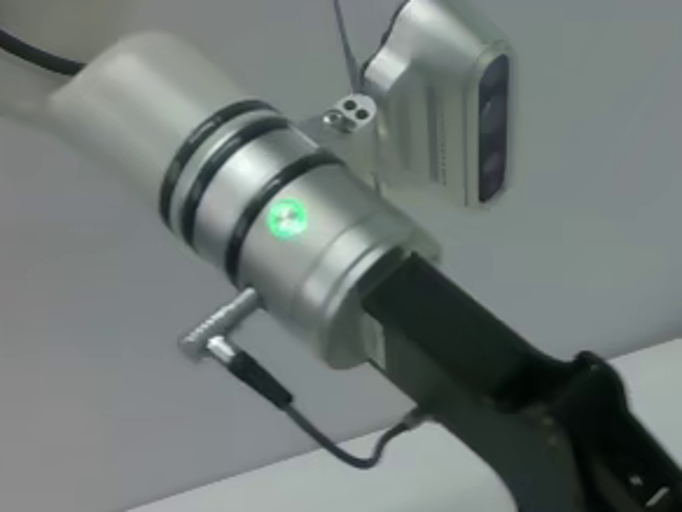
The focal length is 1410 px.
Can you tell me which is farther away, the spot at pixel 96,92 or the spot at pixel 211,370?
the spot at pixel 211,370
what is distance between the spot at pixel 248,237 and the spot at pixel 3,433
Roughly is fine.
0.35 m
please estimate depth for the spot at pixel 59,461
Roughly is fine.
0.81 m
